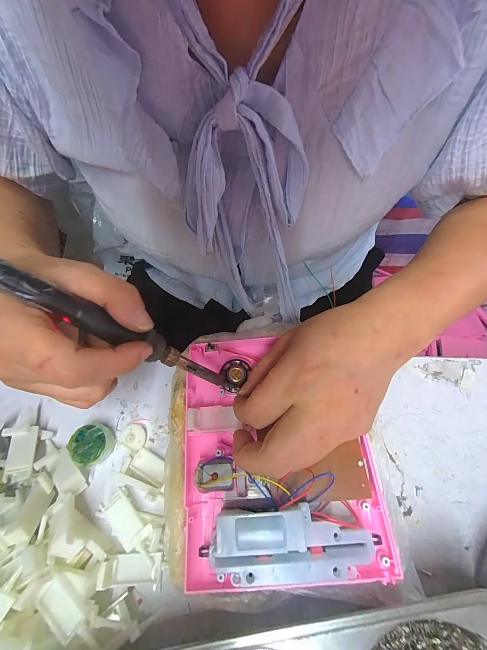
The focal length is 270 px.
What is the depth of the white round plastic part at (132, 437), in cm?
24.1
